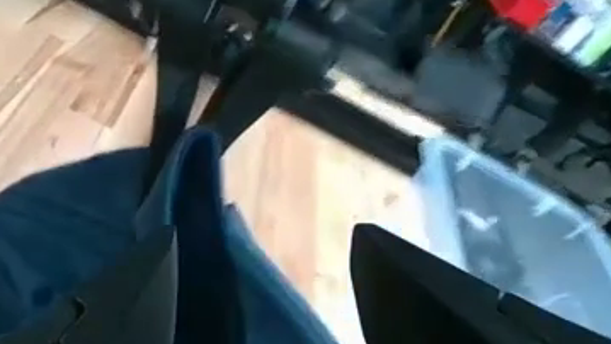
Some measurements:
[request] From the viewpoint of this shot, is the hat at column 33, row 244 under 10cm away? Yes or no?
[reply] No.
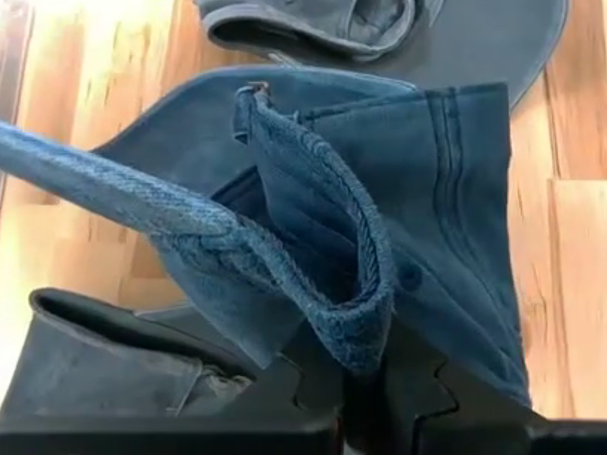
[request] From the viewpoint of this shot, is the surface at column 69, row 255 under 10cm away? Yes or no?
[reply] No.
